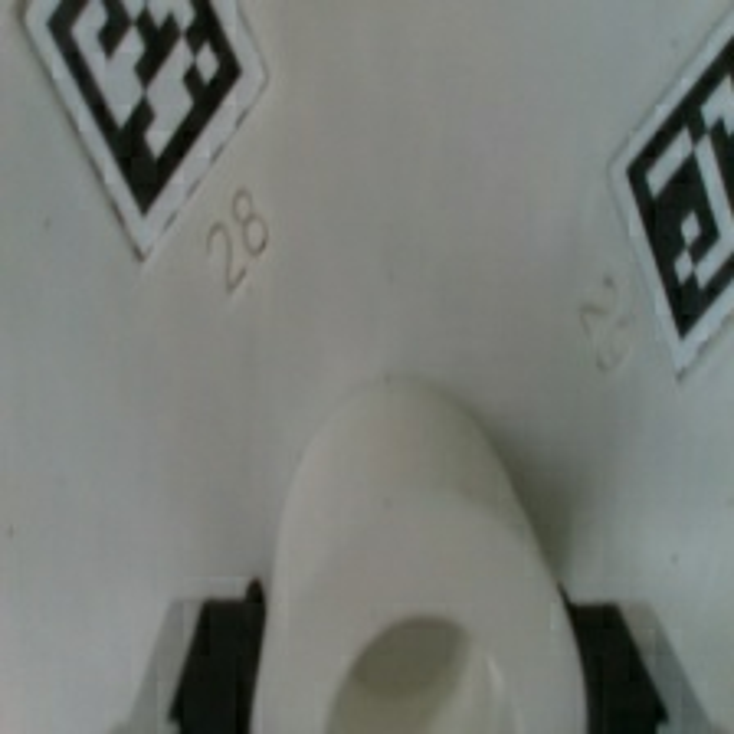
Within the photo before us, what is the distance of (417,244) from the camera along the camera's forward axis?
8.6 cm

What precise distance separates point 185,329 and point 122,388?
0.039 ft

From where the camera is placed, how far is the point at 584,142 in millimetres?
85

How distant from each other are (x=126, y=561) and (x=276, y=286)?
0.038m

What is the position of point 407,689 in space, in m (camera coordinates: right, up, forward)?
(0.006, -0.029, 0.083)

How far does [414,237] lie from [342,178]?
0.013m

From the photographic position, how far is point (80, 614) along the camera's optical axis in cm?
9.1

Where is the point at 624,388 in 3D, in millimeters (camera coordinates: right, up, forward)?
(45, -3, 92)

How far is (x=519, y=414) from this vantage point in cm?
9.1

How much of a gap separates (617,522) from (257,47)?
7.8 centimetres

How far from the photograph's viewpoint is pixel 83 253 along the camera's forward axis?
3.23 inches

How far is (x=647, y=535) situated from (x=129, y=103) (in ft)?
0.324

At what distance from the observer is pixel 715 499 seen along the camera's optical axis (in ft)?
0.319

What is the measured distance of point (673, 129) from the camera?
86 millimetres

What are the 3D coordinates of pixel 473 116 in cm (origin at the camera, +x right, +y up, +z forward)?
(1.6, 2.2, 8.3)

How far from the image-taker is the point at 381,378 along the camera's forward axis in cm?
8.9

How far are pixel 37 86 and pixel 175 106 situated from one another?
0.066 feet

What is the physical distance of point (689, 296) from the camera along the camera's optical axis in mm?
90
